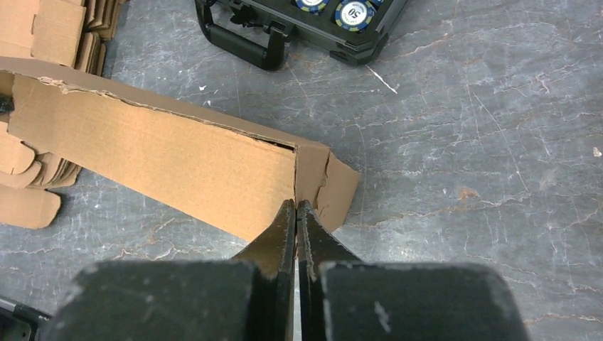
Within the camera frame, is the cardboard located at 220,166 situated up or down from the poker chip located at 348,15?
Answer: down
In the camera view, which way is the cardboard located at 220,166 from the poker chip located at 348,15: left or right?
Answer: left
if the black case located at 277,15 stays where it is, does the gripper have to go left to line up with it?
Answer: Yes
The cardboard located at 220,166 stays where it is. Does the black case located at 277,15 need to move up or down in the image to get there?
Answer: down
